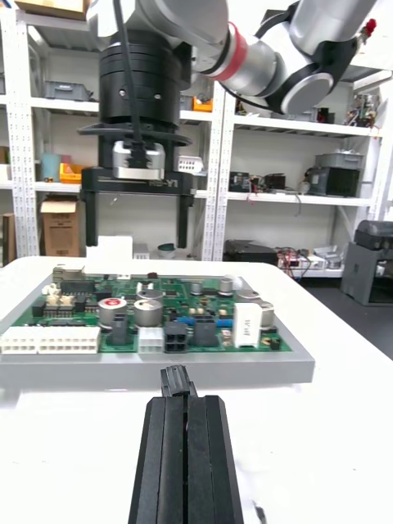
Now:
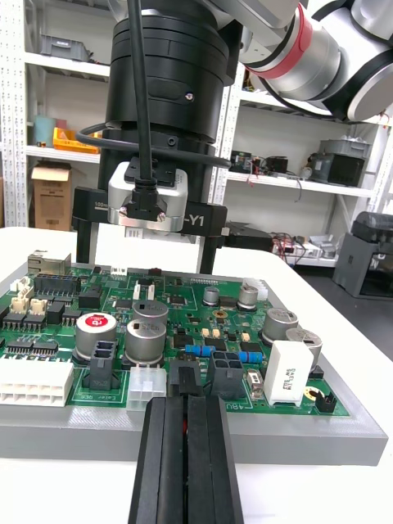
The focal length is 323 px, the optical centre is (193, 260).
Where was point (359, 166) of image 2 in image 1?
[355, 177]
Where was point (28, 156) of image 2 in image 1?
[36, 192]
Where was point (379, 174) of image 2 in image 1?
[376, 183]
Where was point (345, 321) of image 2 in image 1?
[339, 318]
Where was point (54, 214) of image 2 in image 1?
[63, 244]
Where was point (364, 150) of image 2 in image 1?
[358, 161]
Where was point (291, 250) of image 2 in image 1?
[297, 263]
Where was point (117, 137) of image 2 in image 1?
moved
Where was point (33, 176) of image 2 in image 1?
[43, 210]
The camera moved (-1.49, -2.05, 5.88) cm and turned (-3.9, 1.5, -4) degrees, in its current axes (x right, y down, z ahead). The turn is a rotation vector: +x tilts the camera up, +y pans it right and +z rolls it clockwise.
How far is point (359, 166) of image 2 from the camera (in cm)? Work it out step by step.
Match in image 1: (355, 177)
Lens distortion: small
With the camera's turn undone = (355, 177) rotated by (3.9, -1.5, 4) degrees = (354, 166)
Parallax in x = 354 - 359 = -5 px, too small to triangulate
Depth ~ 253.8 cm
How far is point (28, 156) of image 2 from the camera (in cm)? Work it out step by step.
Match in image 1: (36, 192)
Lens distortion: small
With the camera's turn undone = (36, 192) rotated by (3.9, -1.5, 4) degrees = (29, 156)
Parallax in x = 29 - 28 = 1 px, too small to triangulate
Depth ~ 219.5 cm
